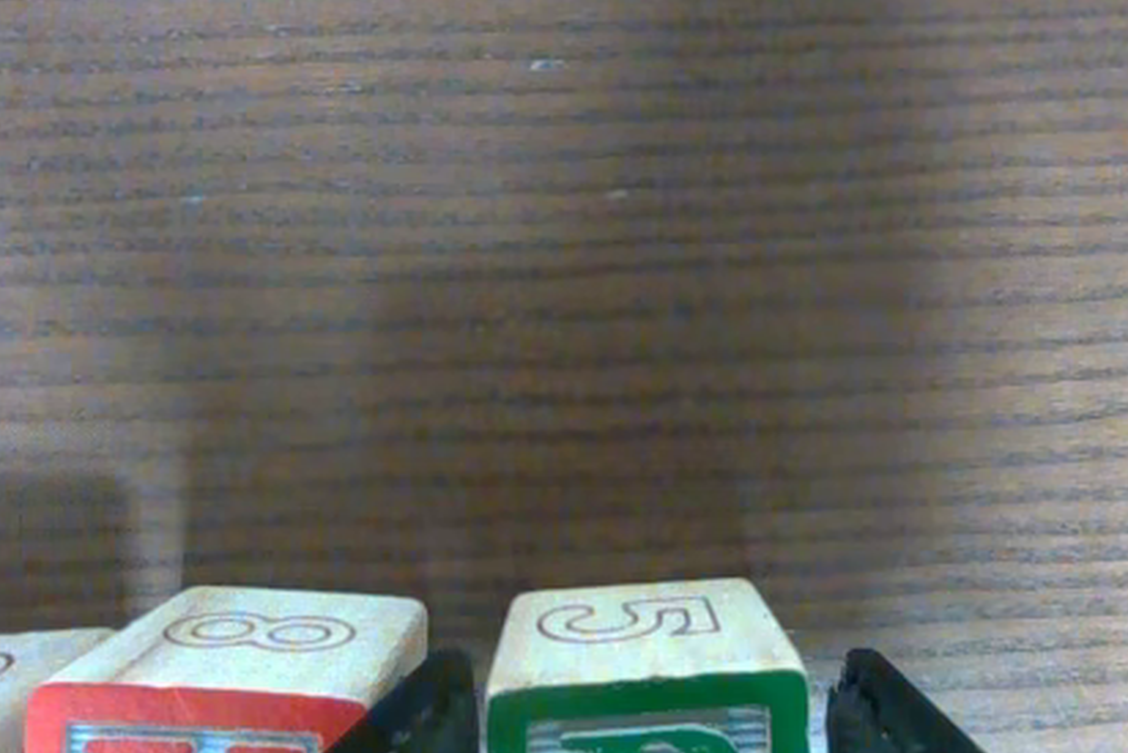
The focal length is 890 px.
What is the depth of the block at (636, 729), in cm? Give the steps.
Real span ~ 2.9 cm
Opposite edges: (488, 729), (806, 729)
Apparent span = 806 - 488 = 318 px
Distance = focal length * real span / apparent span = 890 * 2.9 / 318 = 8.1 cm
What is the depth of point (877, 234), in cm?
11.0
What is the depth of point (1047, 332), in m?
0.11
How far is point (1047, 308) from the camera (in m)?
0.11
